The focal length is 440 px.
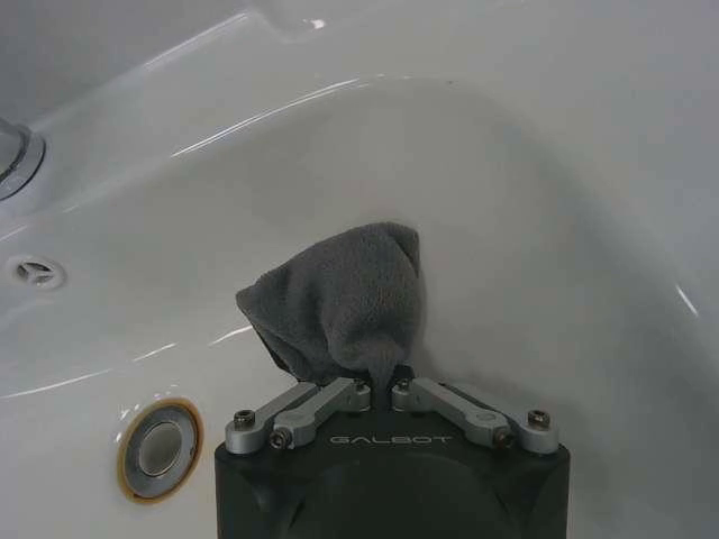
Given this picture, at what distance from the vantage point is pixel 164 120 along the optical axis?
23.1 cm

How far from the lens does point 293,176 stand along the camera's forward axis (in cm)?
22.2

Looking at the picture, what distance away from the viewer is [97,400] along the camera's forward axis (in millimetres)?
310

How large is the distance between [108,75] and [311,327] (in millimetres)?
207

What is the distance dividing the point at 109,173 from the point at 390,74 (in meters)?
0.154

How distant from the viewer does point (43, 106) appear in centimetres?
27.5

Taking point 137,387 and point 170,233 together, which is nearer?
point 170,233

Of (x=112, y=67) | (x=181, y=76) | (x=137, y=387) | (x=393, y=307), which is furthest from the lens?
(x=137, y=387)

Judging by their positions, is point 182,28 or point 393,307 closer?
point 393,307

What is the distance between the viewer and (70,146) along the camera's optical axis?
9.84 inches

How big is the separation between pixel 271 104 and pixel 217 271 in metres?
0.110

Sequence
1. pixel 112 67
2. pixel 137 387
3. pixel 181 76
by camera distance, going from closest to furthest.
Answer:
pixel 181 76, pixel 112 67, pixel 137 387

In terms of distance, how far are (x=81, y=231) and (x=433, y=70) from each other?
0.676 ft

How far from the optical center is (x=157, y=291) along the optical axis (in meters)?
0.278

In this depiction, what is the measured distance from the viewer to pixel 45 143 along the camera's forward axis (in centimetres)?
25.9

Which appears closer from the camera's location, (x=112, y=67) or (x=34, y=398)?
(x=112, y=67)

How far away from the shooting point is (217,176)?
0.229 meters

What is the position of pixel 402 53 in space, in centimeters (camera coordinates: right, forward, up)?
(2.1, 18.8, 9.5)

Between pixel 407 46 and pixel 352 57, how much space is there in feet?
0.087

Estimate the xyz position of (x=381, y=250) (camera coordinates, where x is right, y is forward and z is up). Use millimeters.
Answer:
(12, 189, 9)

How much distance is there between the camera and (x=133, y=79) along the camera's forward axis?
0.258 metres

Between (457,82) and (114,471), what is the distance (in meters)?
0.315

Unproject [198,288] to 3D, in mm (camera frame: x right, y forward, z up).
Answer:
(-98, 276, -10)
